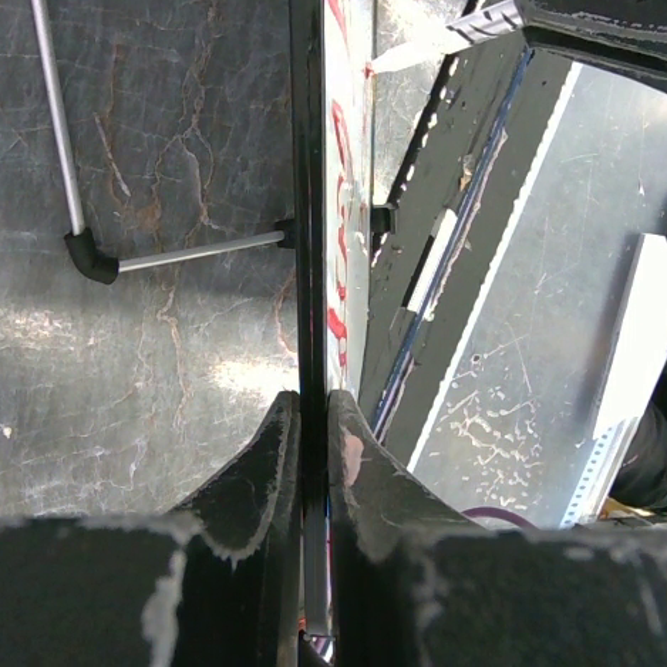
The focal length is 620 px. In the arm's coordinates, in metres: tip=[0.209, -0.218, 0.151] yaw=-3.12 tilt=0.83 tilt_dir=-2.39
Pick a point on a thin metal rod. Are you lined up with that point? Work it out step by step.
Thin metal rod: at (194, 251)
Where the gripper would land if it went straight down: (97, 277)
Error right in the picture ≈ 0.044 m
Error up in the picture ≈ 0.004 m
Picture right, in the arm's axes = (cos(yaw), sin(yaw)) = (cos(-3.12), sin(-3.12)) = (-1.000, -0.022)
Picture up, in the arm's axes = (-sin(yaw), cos(yaw)) = (0.022, -1.000)
Move = error right × picture right + error up × picture up = 0.044 × (-1.000, -0.022) + 0.004 × (0.022, -1.000) = (-0.044, -0.005) m
Target = tip + move = (0.209, -0.218) + (-0.044, -0.005) = (0.165, -0.223) m
Distance to move = √((-0.044)² + (-0.005)²) = 0.044 m
Lined up (within 0.02 m)? 0.044 ≥ 0.02, so no
